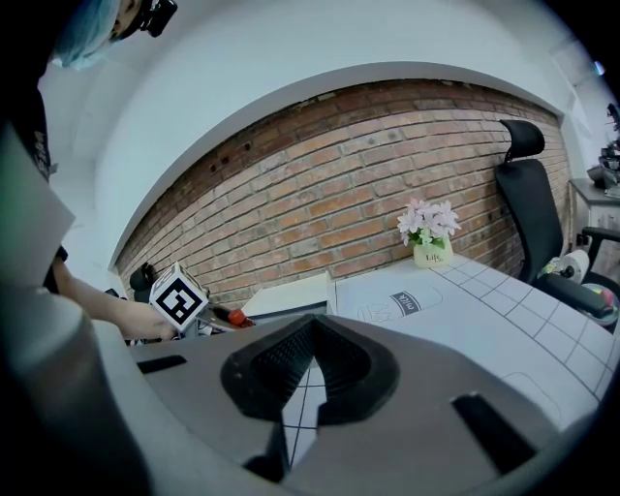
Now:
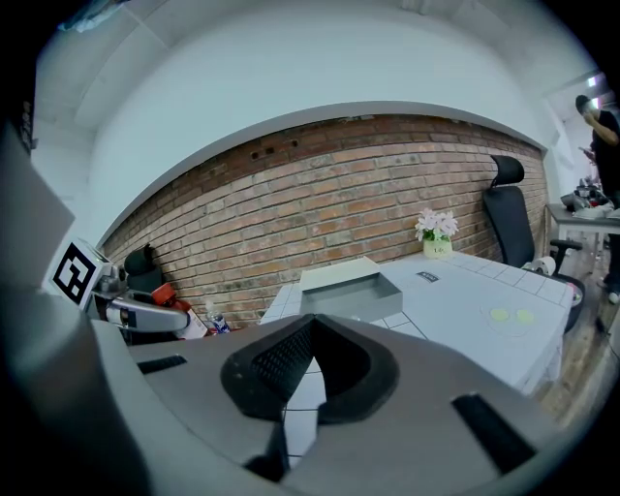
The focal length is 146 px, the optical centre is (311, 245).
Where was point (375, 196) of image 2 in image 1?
[343, 191]
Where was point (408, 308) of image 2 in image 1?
hidden
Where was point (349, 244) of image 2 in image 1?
[317, 254]
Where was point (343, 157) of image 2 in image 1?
[300, 150]
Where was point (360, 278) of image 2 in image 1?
[303, 307]
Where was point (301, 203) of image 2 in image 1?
[260, 213]
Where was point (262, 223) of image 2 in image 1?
[226, 237]
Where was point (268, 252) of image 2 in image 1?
[237, 266]
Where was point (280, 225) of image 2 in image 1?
[243, 238]
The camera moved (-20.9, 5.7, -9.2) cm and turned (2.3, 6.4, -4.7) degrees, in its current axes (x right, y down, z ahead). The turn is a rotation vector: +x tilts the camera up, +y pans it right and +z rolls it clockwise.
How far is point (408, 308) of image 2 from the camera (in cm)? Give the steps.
Same point in image 1: hidden, so can't triangulate
Depth ≈ 30.3 cm
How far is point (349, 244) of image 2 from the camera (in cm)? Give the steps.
Same point in image 1: (317, 254)
Lens distortion: small
With the camera's turn undone = (317, 254) rotated by (-2.3, -6.4, 4.7) degrees = (300, 260)
Shift in x = 300 − 349 = -49 px
Pixels from centre = 300 − 311 = -11 px
Depth = (focal length × move right − pixels from centre × move ahead) ÷ shift = (146 × (-20.9) − (-11) × (-9.2)) ÷ (-49) = (-3051.4 − 101.2) ÷ (-49) = -3152.6 ÷ (-49) = 64.3 cm
